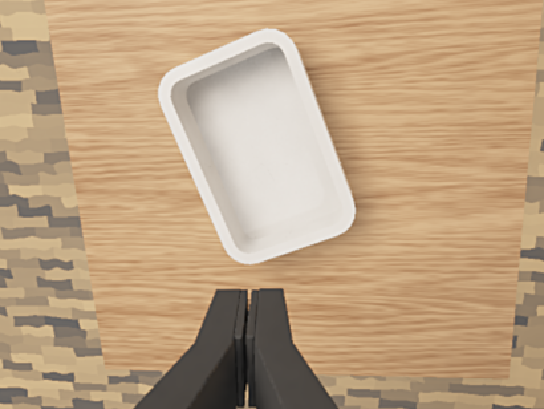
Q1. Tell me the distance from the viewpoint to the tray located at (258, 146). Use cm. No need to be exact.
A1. 27 cm

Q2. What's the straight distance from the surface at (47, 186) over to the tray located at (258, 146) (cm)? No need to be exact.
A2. 16 cm

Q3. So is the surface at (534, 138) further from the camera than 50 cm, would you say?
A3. No

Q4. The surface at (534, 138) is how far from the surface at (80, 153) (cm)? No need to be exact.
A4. 30 cm

